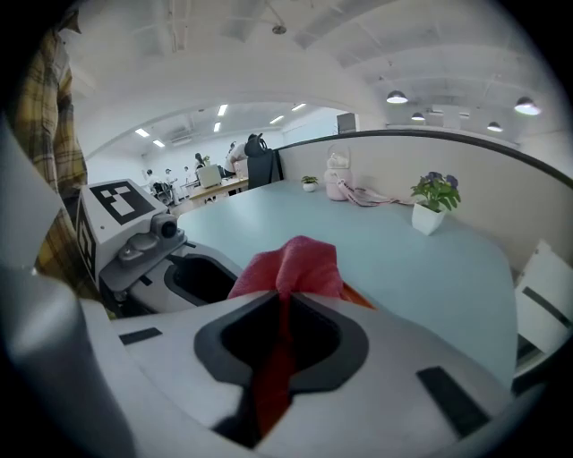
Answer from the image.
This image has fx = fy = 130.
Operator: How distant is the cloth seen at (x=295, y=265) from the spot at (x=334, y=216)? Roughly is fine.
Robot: 32 centimeters
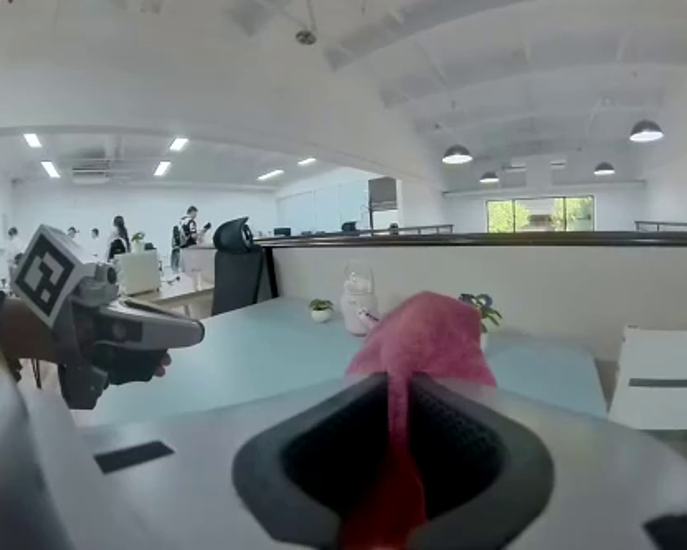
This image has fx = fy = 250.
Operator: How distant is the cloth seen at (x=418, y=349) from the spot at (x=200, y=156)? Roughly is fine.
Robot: 630 centimeters
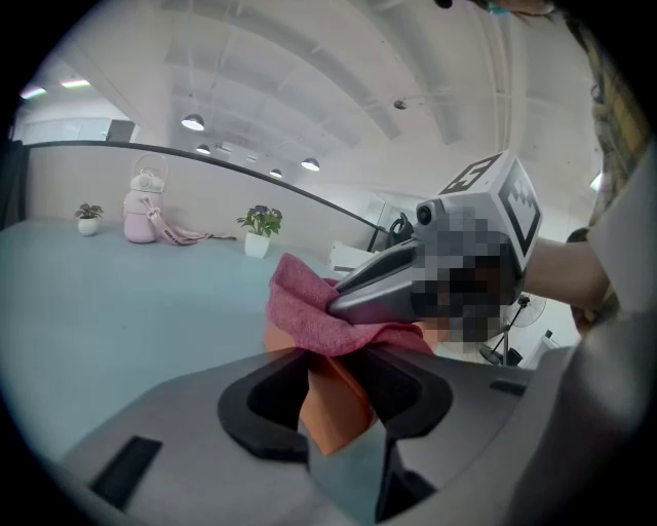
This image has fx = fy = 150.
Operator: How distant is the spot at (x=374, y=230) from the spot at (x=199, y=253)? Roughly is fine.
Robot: 98 centimeters
